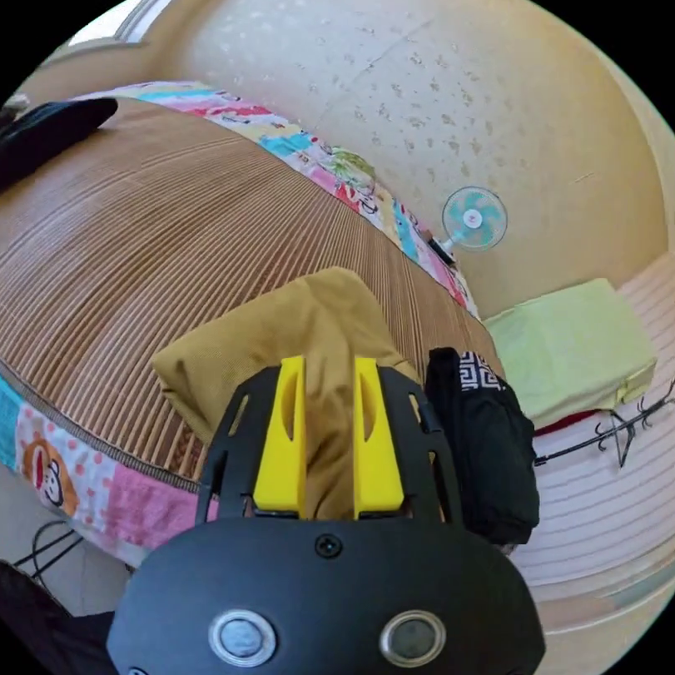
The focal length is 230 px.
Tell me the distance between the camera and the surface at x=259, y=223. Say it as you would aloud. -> Thirty-seven centimetres.
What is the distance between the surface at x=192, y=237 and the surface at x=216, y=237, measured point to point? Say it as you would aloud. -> Four centimetres.
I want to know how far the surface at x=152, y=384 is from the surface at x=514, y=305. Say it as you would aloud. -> Two hundred twenty-one centimetres.
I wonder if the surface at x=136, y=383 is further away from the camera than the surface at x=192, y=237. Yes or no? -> No.
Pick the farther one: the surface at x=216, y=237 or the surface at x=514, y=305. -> The surface at x=514, y=305.
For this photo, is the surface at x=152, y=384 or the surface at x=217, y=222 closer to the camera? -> The surface at x=152, y=384.
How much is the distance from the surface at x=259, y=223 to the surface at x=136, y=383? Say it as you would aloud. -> Thirty-two centimetres.
